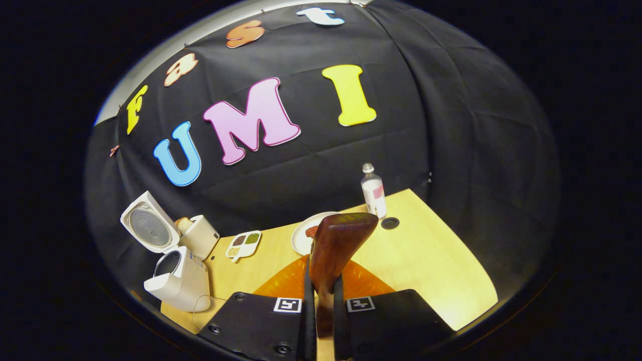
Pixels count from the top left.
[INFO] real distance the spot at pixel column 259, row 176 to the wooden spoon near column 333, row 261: 0.623m
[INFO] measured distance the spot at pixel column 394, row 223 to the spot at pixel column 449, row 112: 0.581m
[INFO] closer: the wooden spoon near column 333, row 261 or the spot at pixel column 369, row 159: the wooden spoon near column 333, row 261
